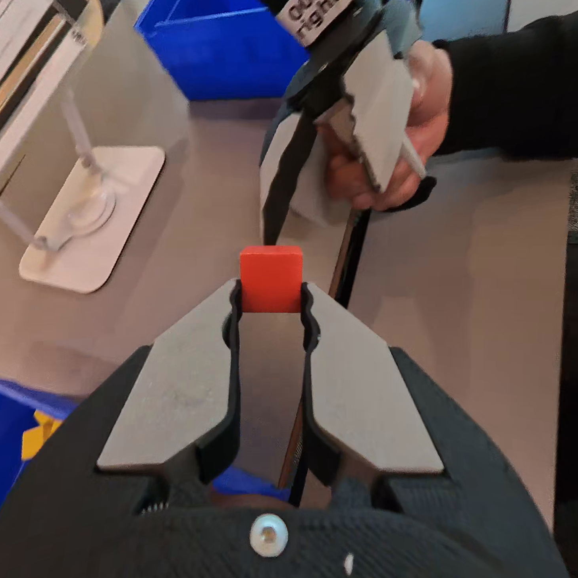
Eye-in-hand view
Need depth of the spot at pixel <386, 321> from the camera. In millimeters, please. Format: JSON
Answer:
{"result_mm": 283}
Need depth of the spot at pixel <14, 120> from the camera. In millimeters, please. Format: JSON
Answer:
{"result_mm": 274}
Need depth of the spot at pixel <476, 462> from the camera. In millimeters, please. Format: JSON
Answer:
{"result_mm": 64}
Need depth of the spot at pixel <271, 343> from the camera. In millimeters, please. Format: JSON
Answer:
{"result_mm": 299}
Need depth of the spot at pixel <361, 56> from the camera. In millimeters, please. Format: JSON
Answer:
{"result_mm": 179}
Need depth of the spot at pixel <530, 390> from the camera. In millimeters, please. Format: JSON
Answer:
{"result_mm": 237}
